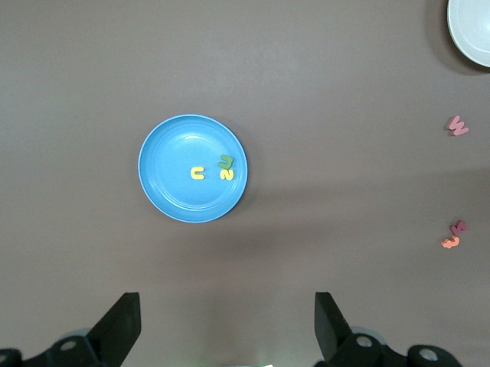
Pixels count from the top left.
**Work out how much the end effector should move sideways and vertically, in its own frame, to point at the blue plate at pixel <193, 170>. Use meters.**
It's 0.090 meters to the left and 0.059 meters up.

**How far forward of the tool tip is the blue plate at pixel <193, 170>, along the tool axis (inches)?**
About 15.4 inches, forward only.

